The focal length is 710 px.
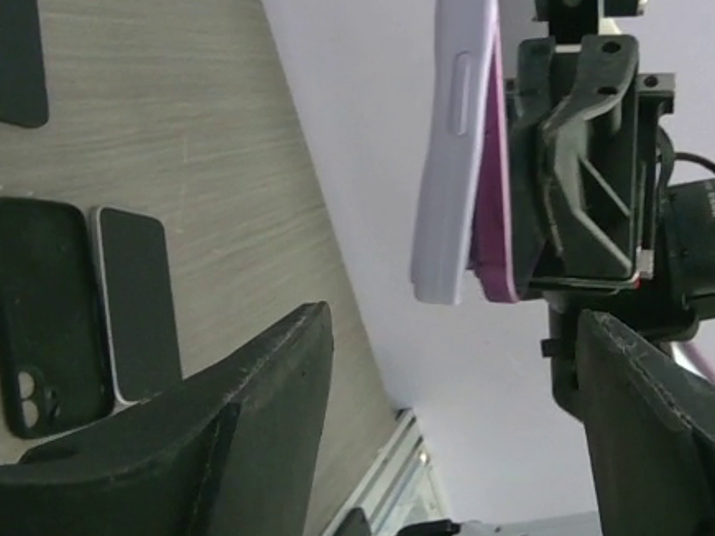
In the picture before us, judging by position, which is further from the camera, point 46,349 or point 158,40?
point 158,40

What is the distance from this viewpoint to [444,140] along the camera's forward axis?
0.158m

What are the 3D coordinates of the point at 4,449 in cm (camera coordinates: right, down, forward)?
(-20.3, 10.5, 45.4)

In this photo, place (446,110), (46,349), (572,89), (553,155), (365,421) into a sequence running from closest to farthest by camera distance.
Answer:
(446,110) → (553,155) → (572,89) → (46,349) → (365,421)

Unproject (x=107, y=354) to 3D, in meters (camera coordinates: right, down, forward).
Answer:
(-0.170, 0.059, 0.527)

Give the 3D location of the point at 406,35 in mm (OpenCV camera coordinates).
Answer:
(60, -279, 838)

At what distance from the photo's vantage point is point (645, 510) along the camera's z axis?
0.086 metres

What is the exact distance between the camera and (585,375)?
0.410 ft

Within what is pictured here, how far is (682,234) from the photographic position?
31.3 centimetres

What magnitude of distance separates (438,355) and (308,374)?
0.821 metres

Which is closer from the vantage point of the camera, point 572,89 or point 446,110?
point 446,110

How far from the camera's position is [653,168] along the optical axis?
10.46 inches

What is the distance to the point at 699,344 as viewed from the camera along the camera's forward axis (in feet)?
2.621

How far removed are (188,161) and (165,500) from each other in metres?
0.626

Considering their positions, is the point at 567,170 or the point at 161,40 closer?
the point at 567,170

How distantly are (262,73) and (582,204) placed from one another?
0.659 meters

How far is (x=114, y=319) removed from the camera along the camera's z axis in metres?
0.537

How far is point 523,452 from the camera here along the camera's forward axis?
0.926 metres

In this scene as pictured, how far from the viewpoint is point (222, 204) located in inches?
27.66

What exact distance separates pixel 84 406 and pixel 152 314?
90 mm

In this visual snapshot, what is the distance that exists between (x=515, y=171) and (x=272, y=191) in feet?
2.016

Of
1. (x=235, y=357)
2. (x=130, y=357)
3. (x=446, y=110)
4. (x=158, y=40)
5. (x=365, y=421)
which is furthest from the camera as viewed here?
(x=365, y=421)

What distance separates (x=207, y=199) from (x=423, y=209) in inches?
21.24
